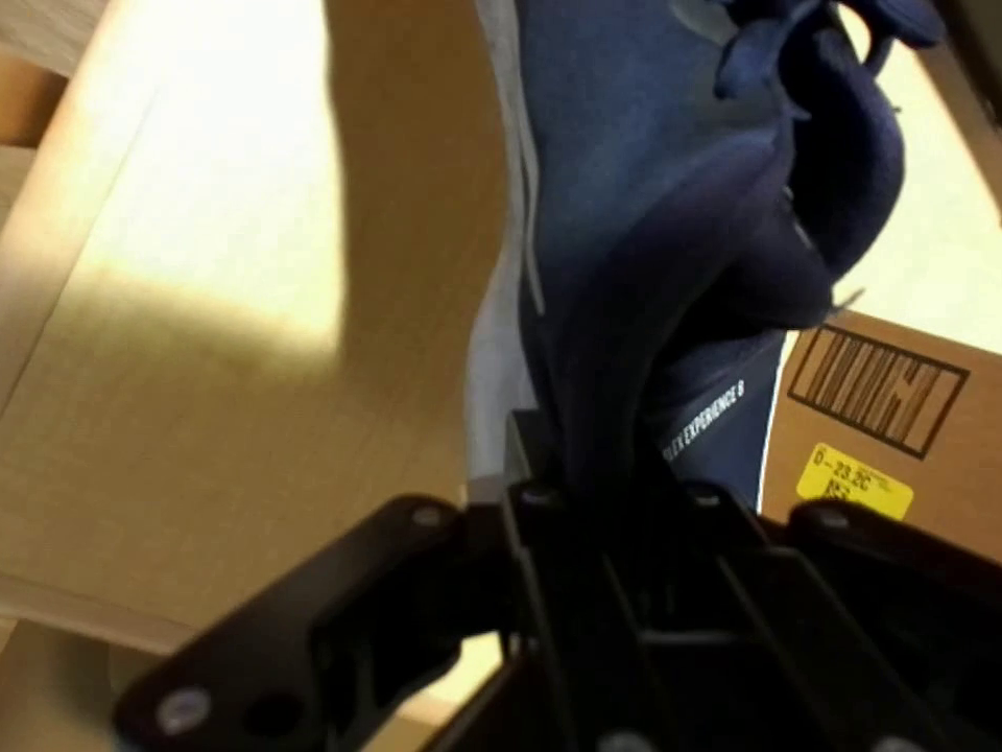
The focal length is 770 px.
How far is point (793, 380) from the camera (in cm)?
37.2
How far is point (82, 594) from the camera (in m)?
0.304
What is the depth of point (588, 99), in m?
0.123
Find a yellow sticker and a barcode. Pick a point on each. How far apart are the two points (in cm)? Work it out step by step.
Yellow sticker: pixel (838, 476), depth ≈ 33.4 cm
Barcode: pixel (889, 390), depth ≈ 32.5 cm
Gap across the image ≈ 4.1 cm
Depth gap = 33.4 - 32.5 = 0.9 cm
Total distance = √(gap across the image² + depth gap²) = √(4.1² + 0.9²) = 4.2 cm
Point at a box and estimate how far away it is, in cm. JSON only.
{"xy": [931, 429], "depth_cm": 30.4}
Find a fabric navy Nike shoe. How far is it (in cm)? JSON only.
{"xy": [629, 288], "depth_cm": 11.7}
